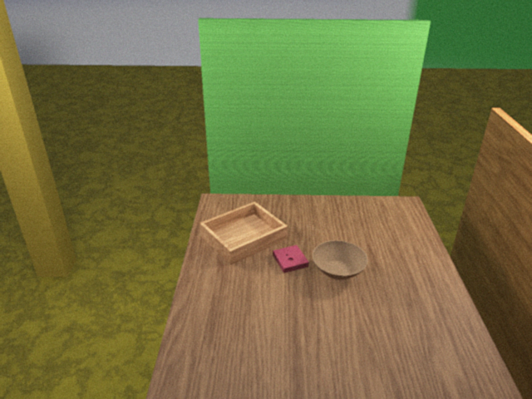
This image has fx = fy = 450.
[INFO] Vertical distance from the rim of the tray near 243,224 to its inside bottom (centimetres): 3.3
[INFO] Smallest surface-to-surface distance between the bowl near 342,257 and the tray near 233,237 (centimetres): 10.4
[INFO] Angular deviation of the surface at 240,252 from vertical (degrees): 1
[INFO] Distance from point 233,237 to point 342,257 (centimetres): 26.4
